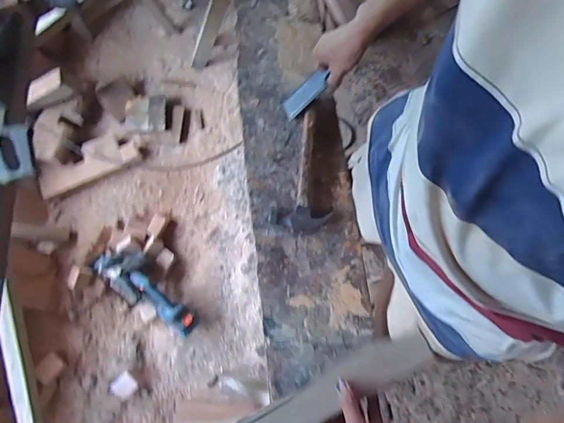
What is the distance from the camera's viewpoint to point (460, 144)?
295 mm

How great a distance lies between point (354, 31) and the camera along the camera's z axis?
2.048 feet

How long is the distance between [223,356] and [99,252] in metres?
0.585

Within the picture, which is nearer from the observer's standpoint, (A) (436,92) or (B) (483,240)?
(A) (436,92)

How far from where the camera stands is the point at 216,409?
1.218m

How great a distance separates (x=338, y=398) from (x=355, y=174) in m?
0.410

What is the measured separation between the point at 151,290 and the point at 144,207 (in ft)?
1.102

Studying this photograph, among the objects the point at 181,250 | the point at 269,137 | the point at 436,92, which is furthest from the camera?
the point at 181,250

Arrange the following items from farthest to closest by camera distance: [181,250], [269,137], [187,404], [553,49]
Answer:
[181,250] → [187,404] → [269,137] → [553,49]

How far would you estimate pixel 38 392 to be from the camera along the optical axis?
47.88 inches

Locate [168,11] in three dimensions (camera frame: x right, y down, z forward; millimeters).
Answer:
(-495, -872, 1628)

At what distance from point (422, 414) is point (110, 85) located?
1694 millimetres

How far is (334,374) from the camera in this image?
546mm

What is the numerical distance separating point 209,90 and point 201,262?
70.2 cm

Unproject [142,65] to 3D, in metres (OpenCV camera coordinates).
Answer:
(-0.614, -0.646, 1.643)

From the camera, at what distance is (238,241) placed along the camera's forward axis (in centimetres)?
140.9

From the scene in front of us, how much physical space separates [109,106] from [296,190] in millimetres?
1077

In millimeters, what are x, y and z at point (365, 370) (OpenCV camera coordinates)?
(125, 238, 557)

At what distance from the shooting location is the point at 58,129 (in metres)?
1.384

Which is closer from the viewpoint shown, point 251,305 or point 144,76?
point 251,305

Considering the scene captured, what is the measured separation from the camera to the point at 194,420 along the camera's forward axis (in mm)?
1191

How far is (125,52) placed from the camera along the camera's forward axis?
161.6cm

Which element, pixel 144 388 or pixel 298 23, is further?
pixel 144 388
